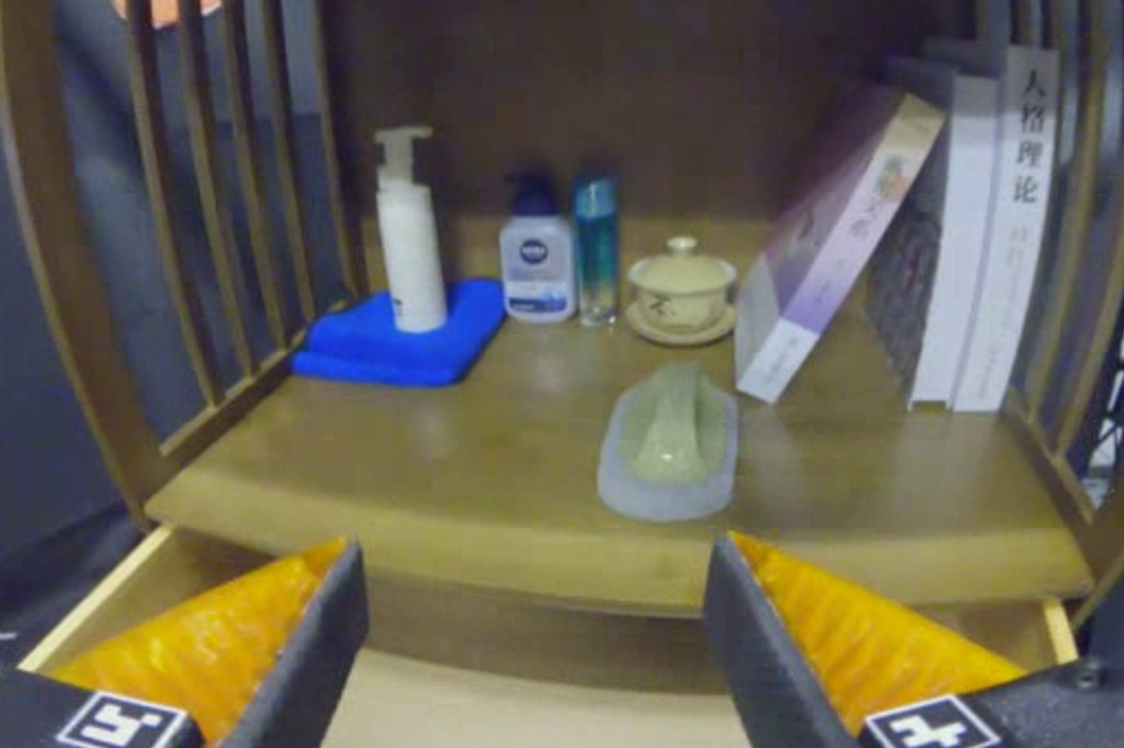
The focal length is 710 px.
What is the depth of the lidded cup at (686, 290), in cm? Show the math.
True size ≈ 8.3 cm
Edges: (626, 287), (734, 293)
Apparent size = √((734 − 626)² + (293 − 287)²) = 108 px
Distance from the camera = focal length × true size / apparent size = 710 × 8.3 / 108 = 54.6 cm
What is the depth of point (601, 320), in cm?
59.9
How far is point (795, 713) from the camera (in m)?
0.079
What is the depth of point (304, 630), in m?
0.101
